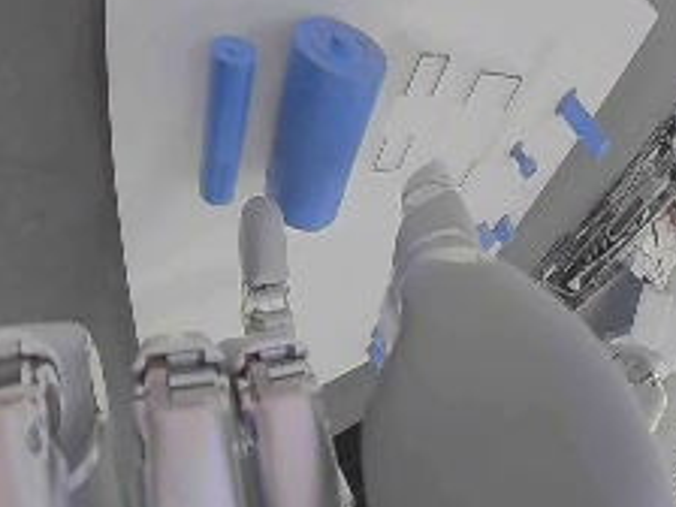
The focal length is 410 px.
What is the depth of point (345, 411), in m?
0.63
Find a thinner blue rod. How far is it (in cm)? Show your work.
Position in the image: (224, 116)
Opposite edges: (221, 204), (234, 39)
Span in pixels = √((234 - 221)² + (204 - 39)²) = 166 px
Real span ≈ 5.1 cm
Distance from the camera = focal length · real span / span in pixels = 410 · 5.1 / 166 = 12.6 cm
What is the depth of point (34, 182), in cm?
11.3
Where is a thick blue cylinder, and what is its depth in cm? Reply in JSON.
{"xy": [321, 116], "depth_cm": 12.2}
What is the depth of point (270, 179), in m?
0.15
